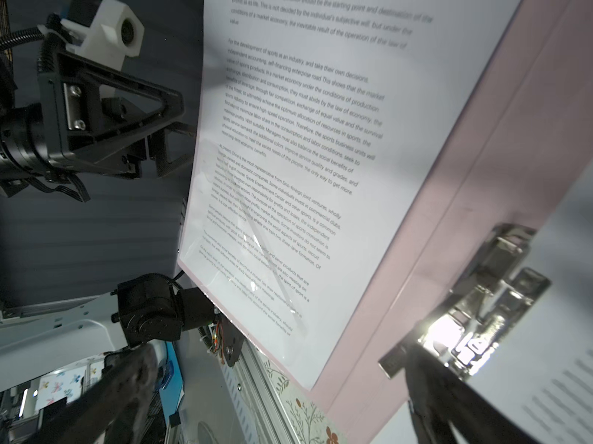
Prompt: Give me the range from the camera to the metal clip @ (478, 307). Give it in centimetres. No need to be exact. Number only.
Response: 14

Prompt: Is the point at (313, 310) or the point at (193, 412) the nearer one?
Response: point at (313, 310)

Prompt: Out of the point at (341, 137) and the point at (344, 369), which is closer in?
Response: point at (341, 137)

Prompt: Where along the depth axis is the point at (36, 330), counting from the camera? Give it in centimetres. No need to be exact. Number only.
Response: 29

